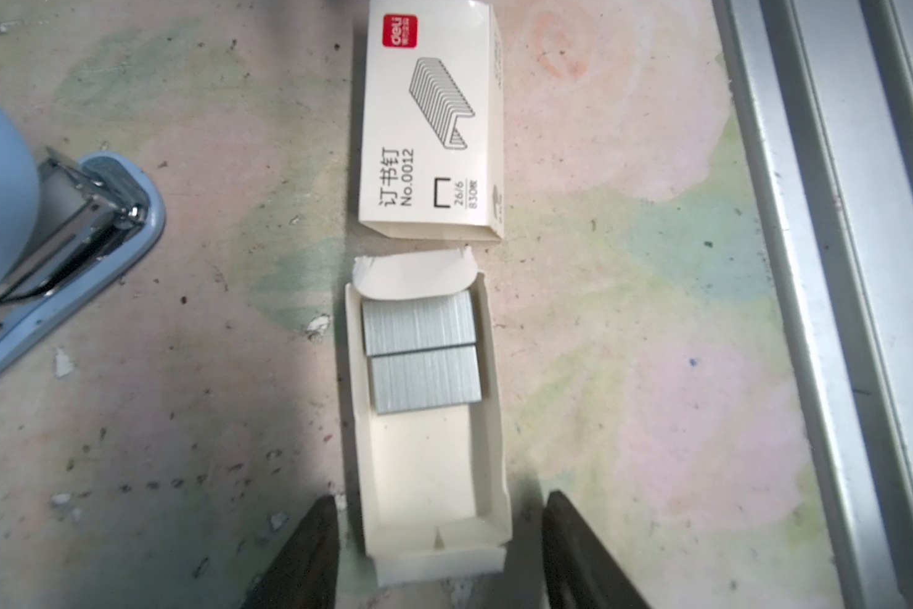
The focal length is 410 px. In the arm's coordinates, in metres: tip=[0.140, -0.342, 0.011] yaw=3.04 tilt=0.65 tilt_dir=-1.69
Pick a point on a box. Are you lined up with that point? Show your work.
Box: pixel (436, 512)
Where the gripper would land if lowered vertically: (434, 506)
Gap right in the picture ≈ 0.001 m
Gap up in the picture ≈ -0.001 m
Picture right, in the arm's axes = (cos(yaw), sin(yaw)) = (cos(3.04), sin(3.04)) = (-0.995, 0.101)
Picture up, in the arm's axes = (-sin(yaw), cos(yaw)) = (-0.101, -0.995)
Move = gap right * picture right + gap up * picture up = 0.001 * (-0.995, 0.101) + (-0.001) * (-0.101, -0.995) = (-0.001, 0.001) m
New position = tip + move = (0.140, -0.342) + (-0.001, 0.001) = (0.139, -0.341) m
Length of the move = sqrt((-0.001)^2 + 0.001^2) = 0.001 m
Lined up (within 0.02 m)? 0.001 < 0.02, so yes
